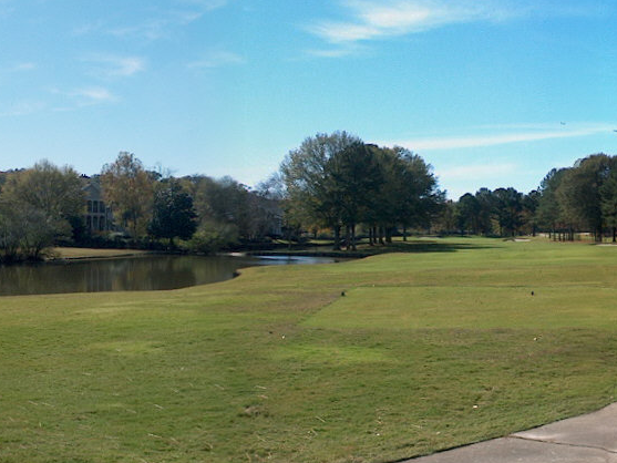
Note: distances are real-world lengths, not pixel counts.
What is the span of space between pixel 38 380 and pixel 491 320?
933 cm

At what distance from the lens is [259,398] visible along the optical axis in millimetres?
9761

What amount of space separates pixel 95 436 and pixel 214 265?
190 ft

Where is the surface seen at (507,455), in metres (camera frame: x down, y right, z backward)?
(1.70, 1.47, -7.25)

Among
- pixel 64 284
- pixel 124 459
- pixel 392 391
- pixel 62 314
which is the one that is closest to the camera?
pixel 124 459

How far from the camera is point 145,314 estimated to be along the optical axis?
729 inches

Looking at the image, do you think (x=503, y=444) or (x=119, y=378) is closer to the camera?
(x=503, y=444)

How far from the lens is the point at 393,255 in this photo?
234 ft

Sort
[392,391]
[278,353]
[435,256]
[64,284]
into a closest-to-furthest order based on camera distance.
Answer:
[392,391] → [278,353] → [64,284] → [435,256]

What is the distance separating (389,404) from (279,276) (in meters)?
31.2

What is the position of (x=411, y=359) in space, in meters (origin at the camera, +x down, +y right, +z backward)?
(1.70, 1.31, -12.46)

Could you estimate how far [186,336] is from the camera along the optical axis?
1478cm

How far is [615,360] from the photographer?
12.3 metres

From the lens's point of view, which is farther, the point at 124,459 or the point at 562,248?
the point at 562,248

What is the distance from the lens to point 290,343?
13962mm

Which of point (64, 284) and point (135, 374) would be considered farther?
point (64, 284)

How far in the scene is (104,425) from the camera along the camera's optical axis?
822cm

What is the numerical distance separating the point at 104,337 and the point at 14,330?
221cm

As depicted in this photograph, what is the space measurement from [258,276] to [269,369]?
30575mm

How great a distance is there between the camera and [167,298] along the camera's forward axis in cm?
2495

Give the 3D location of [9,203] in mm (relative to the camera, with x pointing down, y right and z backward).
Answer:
(-2442, -25975, -76037)

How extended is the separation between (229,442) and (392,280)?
992 inches

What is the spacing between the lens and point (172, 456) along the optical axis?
718cm
